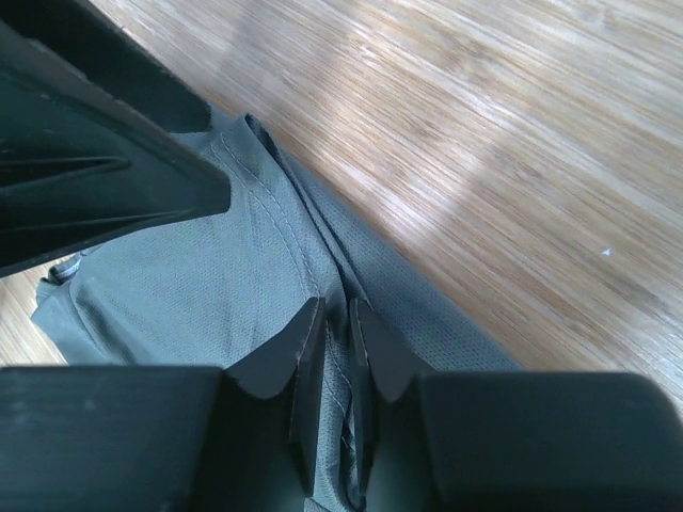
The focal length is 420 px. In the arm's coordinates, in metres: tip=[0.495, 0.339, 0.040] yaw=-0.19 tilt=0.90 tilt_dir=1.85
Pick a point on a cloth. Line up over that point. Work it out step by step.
Cloth: pixel (193, 292)
Spot straight below the gripper: (335, 305)
Error right in the image ~ -0.072 m
Error up in the image ~ -0.002 m
Image right, in the arm's axes = (cos(yaw), sin(yaw)) = (cos(-0.19), sin(-0.19)) = (0.982, -0.189)
Image up, in the arm's axes = (-sin(yaw), cos(yaw)) = (0.189, 0.982)
Move = error right * image right + error up * image up = -0.072 * (0.982, -0.189) + (-0.002) * (0.189, 0.982) = (-0.071, 0.012) m
Target = tip + move = (0.495, 0.339) + (-0.071, 0.012) = (0.424, 0.351) m
Length of the move = sqrt((-0.071)**2 + 0.012**2) = 0.072 m
Lined up before the move (within 0.02 m)? 0.072 >= 0.02, so no
